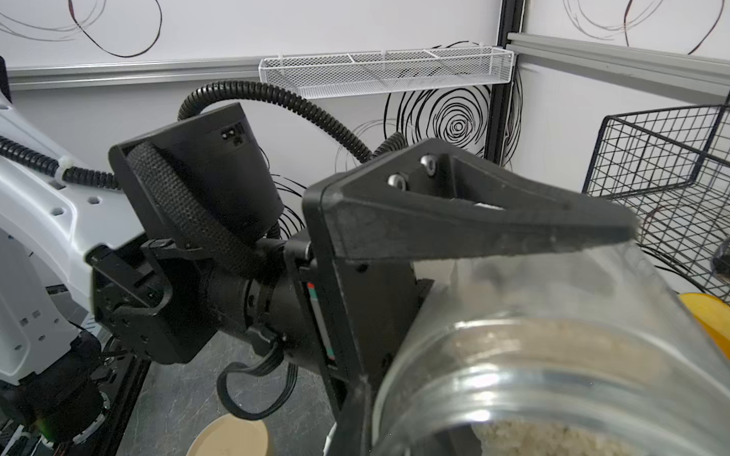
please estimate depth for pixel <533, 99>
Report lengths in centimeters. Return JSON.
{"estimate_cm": 64.3}
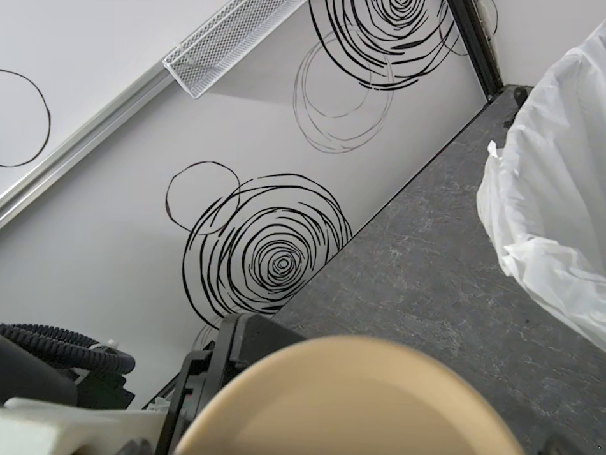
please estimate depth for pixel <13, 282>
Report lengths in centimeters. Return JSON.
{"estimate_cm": 67.6}
